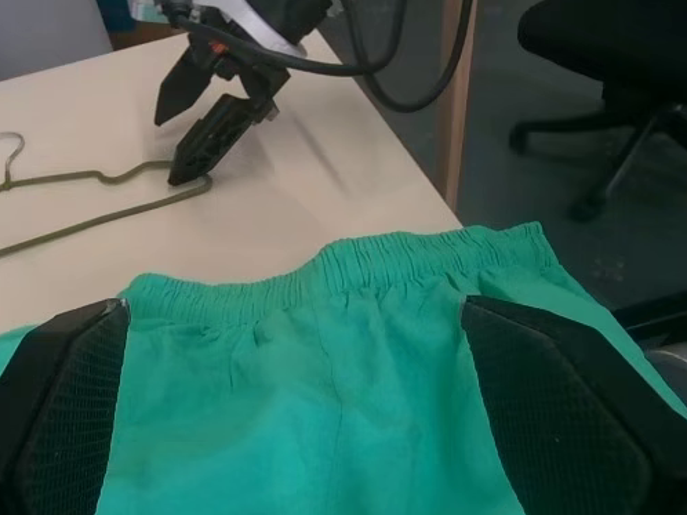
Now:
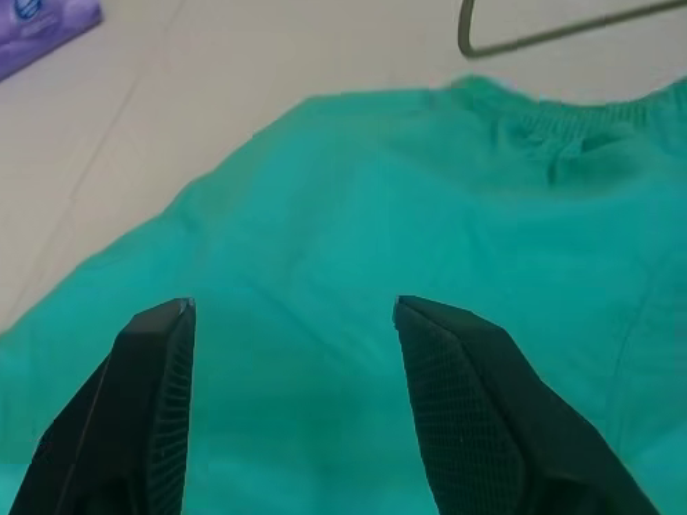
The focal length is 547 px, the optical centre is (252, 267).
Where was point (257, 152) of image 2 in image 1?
out of view
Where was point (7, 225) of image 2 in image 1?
out of view
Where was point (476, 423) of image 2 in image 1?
on the gripper
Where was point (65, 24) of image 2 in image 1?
out of view
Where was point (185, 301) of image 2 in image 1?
moved
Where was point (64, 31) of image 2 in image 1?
out of view
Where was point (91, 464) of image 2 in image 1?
on the gripper
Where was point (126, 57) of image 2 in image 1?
out of view
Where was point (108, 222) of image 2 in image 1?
out of view
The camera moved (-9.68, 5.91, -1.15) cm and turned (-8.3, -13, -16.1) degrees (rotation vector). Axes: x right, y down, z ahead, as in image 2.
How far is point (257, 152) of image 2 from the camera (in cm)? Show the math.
Same point in image 1: out of view, so can't triangulate
Estimated depth ≈ 25.1 cm
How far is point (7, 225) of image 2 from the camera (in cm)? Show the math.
Same point in image 1: out of view, so can't triangulate
Estimated depth ≈ 30.0 cm
